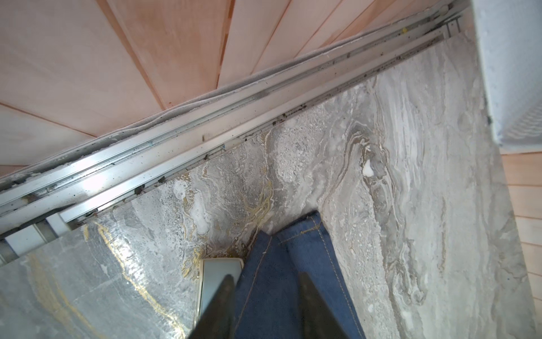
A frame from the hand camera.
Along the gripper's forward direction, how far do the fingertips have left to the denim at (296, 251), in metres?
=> around 0.093 m
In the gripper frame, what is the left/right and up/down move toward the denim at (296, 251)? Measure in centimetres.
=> right by 3.5 cm and down by 8.3 cm
